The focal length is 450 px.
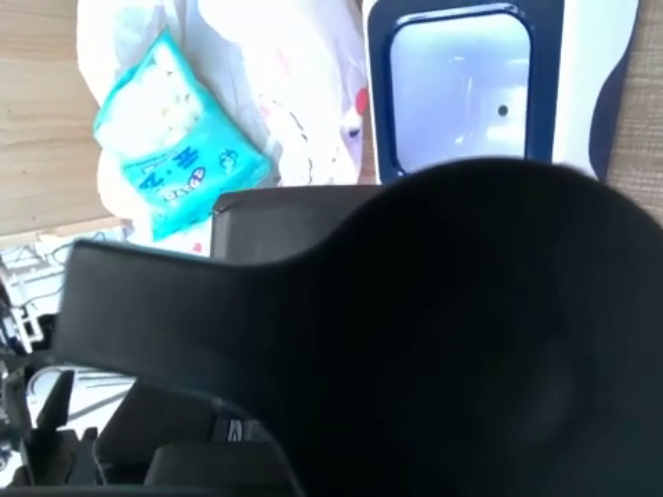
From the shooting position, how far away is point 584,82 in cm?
15.7

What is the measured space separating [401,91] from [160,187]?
24.2 cm

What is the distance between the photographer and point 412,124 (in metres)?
0.206

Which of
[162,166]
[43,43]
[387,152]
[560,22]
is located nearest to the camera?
[560,22]

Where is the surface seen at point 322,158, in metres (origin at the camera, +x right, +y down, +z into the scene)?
(-0.005, -0.054, 0.269)

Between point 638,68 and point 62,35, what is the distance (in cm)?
65.1

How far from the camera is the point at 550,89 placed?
0.153 meters

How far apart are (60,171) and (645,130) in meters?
0.680

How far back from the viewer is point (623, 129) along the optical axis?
19.3cm

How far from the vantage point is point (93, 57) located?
38.6 centimetres

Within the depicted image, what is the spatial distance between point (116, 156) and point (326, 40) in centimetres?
24.6

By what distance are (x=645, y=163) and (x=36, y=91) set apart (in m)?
0.669

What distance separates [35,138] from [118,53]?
31.3cm

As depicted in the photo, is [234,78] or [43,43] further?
[43,43]

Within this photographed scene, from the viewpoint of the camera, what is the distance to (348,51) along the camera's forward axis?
25.5 cm

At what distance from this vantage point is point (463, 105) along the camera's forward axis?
0.610 ft

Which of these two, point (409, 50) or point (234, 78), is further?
point (234, 78)

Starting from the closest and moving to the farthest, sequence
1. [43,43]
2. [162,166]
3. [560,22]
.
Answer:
[560,22], [162,166], [43,43]

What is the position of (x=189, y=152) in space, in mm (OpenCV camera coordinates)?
(-115, -78, 374)

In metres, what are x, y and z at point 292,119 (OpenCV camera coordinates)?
(-0.021, -0.070, 0.245)

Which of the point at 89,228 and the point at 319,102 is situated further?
the point at 89,228

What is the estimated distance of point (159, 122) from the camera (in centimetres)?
40.0

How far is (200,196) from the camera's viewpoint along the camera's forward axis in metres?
0.381
